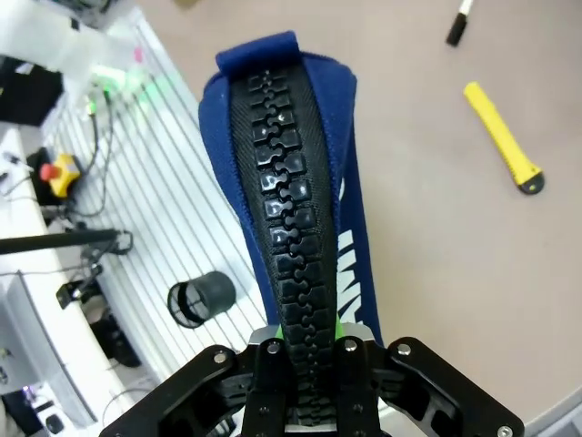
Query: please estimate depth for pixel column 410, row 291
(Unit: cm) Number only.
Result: 36.6
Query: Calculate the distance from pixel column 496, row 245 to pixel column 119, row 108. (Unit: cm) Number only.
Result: 75.1
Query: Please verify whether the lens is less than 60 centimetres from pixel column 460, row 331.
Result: Yep.
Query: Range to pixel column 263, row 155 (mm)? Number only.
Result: 87
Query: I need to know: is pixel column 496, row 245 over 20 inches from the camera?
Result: Nope.
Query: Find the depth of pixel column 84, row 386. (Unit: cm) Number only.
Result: 60.5
